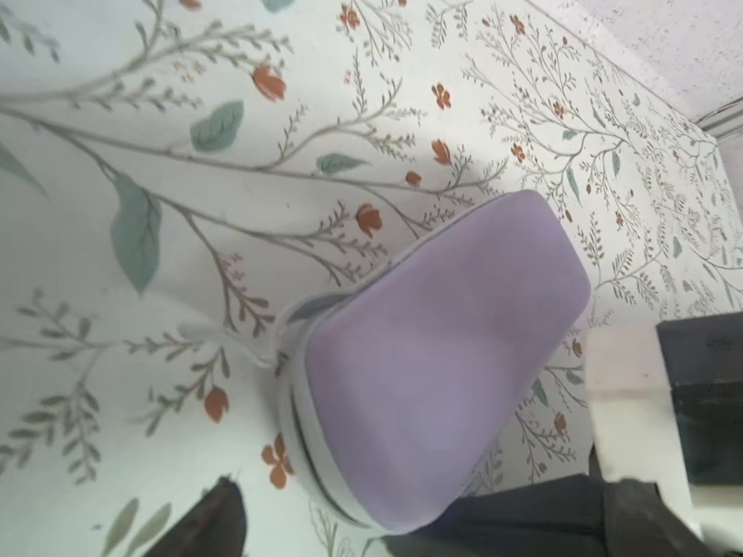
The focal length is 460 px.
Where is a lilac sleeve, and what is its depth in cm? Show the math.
Position in the image: (439, 362)
Edges: (384, 269), (486, 451)
Apparent size = √((486 - 384)² + (451 - 269)²) = 209 px
True size ≈ 7.1 cm
Distance from the camera = focal length × true size / apparent size = 460 × 7.1 / 209 = 15.6 cm
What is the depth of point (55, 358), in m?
0.129
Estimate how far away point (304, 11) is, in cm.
22.3
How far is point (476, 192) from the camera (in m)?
0.268
